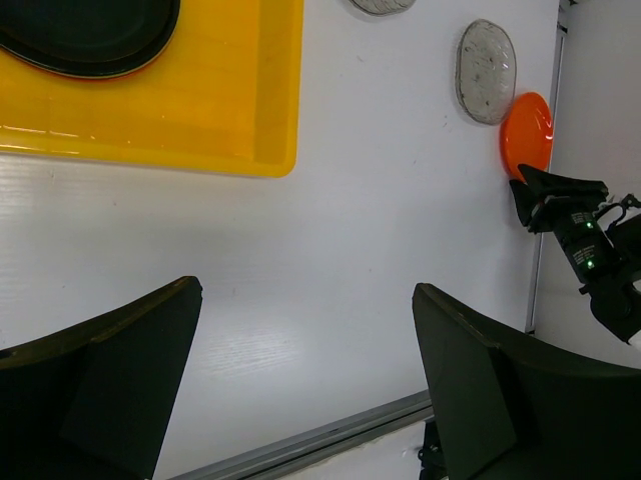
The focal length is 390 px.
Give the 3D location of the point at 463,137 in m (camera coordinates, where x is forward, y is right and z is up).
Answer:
(0.585, 0.213, 0.159)

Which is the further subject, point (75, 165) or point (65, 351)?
point (75, 165)

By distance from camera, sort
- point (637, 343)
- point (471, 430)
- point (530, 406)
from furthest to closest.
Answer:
1. point (637, 343)
2. point (471, 430)
3. point (530, 406)

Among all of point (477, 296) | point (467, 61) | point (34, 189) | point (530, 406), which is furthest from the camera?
point (477, 296)

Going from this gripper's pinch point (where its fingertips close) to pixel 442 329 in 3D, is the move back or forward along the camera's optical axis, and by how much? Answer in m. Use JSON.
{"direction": "back", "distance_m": 0.037}

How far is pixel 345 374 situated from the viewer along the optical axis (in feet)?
1.65

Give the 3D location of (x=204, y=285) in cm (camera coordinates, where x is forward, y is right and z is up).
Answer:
(38.3, -11.3, -4.1)

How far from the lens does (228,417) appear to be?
1.362ft

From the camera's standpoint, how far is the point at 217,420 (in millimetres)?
408

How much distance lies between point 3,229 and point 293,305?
27.1 cm

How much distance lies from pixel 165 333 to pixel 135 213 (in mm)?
253

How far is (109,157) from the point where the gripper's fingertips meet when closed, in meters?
0.20

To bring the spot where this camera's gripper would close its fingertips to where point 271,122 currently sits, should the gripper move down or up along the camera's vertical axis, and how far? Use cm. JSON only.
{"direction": "up", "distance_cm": 13.0}

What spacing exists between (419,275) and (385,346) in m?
0.11

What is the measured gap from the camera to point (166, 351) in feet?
0.40

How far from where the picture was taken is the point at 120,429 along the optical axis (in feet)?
0.31

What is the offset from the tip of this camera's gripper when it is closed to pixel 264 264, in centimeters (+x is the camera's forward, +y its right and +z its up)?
(26.9, -5.3, -0.5)

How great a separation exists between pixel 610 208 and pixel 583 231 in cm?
9.9

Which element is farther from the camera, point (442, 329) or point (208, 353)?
point (208, 353)

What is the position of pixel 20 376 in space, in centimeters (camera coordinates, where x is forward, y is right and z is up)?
(6.3, -4.8, -2.1)

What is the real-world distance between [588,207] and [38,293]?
67.4cm

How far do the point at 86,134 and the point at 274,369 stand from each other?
0.971 feet

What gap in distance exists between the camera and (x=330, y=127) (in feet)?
1.47

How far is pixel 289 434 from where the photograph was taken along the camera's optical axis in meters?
0.47

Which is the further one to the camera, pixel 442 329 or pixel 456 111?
pixel 456 111

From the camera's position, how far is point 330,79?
43.9cm

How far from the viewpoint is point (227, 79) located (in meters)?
0.37
